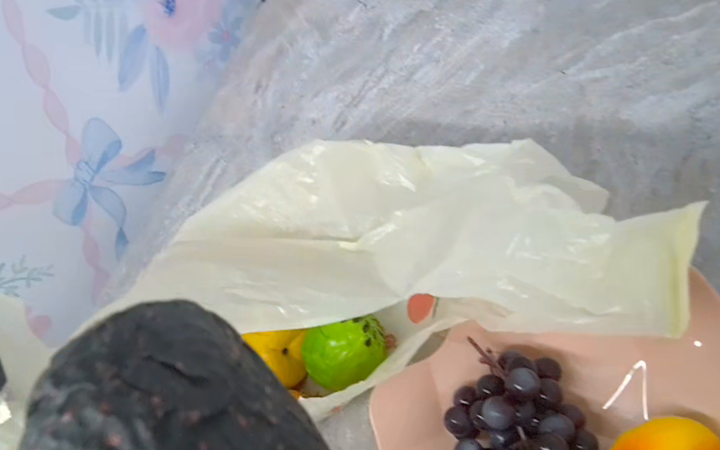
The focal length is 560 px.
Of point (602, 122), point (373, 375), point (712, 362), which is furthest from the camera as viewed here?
point (602, 122)

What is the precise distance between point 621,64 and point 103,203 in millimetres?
630

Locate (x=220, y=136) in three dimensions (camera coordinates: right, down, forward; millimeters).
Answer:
(-191, -108, 759)

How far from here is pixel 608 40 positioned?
0.539 meters

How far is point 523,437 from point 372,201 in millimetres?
187

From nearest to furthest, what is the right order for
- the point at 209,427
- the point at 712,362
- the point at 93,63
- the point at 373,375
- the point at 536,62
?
the point at 209,427
the point at 712,362
the point at 373,375
the point at 536,62
the point at 93,63

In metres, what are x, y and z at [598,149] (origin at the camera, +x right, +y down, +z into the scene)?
(0.172, -0.047, 0.491)

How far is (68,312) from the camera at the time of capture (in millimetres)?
757

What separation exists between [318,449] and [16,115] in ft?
2.446

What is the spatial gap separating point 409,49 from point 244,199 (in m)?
0.267

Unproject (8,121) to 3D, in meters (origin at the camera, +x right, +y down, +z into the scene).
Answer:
(-0.439, -0.124, 0.663)

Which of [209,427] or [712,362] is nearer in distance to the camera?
[209,427]

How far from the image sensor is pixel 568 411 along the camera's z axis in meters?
0.364

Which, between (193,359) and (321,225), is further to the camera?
(321,225)

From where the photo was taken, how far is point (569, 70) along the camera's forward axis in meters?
0.543

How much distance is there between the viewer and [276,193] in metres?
0.475

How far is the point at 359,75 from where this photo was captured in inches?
26.59

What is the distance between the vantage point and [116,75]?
77.2 cm

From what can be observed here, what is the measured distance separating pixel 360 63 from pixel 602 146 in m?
0.289

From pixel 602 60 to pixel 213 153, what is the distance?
440mm

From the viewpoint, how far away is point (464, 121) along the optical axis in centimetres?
56.9

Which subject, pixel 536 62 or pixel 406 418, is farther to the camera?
pixel 536 62

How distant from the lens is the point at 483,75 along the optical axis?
1.922ft
